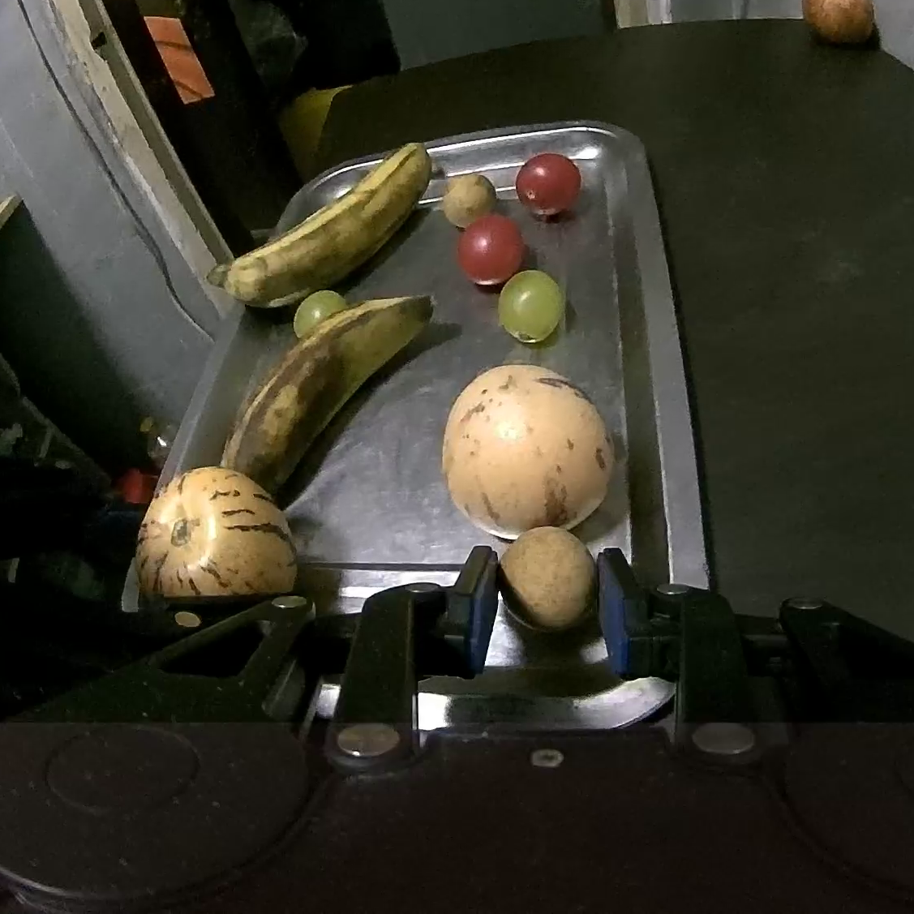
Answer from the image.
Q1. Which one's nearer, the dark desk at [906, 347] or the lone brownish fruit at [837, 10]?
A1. The dark desk.

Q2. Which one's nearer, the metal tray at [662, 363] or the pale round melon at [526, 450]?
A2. The pale round melon.

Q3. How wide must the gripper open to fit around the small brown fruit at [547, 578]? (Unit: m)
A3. 0.021 m.

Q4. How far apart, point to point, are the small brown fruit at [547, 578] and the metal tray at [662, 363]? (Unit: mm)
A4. 105 mm.

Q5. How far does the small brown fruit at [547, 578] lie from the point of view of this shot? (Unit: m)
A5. 0.130 m.

